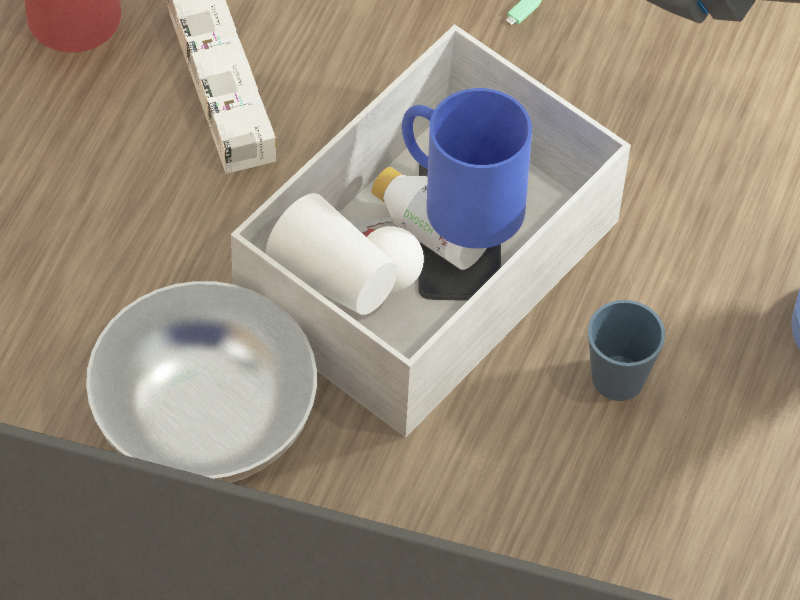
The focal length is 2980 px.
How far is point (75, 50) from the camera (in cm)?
278.8
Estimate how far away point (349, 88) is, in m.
2.777
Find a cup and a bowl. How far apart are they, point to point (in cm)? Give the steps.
Cup: at (331, 255), depth ≈ 251.5 cm
Bowl: at (202, 380), depth ≈ 260.0 cm
Gap in the image plane ≈ 15.7 cm
Depth gap = 260.0 − 251.5 = 8.5 cm
Total distance = √(gap in the image plane² + depth gap²) = √(15.7² + 8.5²) = 17.9 cm
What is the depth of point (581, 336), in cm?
263.9
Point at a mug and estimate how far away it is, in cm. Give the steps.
Pixel: (471, 190)
Edges: (455, 93), (501, 242)
Span in pixels = √((501 − 455)² + (242 − 93)²) = 156 px
Physical span ≈ 13.9 cm
Distance = focal length × physical span / span in pixels = 2980 × 13.9 / 156 = 265.5 cm
